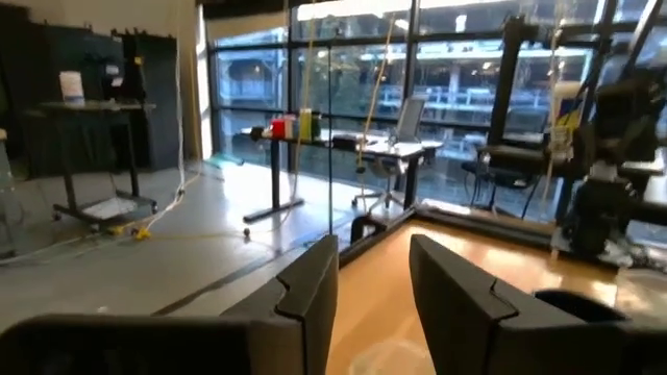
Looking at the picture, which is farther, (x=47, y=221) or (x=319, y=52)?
(x=319, y=52)

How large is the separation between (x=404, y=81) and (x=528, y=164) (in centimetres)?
250.7

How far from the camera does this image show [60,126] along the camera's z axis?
2.366 m

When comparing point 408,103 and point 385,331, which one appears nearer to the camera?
point 385,331

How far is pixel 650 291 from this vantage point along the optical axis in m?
0.480

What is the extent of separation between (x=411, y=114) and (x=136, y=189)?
2612 mm

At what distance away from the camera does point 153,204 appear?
2.915 metres

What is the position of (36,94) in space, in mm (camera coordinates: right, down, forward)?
(-2209, -713, 2463)

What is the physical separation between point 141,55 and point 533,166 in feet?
9.978

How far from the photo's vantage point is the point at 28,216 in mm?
2718

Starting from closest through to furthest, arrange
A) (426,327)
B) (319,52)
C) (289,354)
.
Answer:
(289,354) → (426,327) → (319,52)

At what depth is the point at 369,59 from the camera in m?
3.440

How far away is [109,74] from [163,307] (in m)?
1.821

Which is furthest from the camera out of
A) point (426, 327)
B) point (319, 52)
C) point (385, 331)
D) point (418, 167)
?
point (319, 52)

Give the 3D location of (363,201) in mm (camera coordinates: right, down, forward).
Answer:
(264, 106, 3336)

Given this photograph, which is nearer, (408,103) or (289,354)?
(289,354)

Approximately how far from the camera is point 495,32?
2901mm

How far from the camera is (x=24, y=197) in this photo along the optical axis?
304.7cm

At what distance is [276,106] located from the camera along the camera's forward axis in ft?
13.445

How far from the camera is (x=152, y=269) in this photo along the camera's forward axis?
6.888ft

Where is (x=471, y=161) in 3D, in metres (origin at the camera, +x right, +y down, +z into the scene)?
(1.274, -0.272, 3.172)

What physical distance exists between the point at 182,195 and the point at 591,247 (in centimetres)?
351.0

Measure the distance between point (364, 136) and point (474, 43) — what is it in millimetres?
1480
